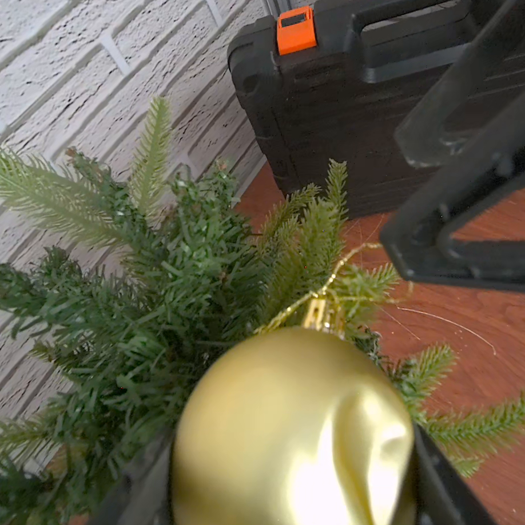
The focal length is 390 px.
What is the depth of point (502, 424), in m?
0.214
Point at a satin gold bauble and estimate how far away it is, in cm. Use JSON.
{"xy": [294, 440], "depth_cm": 7.1}
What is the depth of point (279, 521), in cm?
6.7
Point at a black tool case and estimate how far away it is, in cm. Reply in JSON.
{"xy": [328, 97], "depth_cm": 42.5}
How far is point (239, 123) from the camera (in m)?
0.645
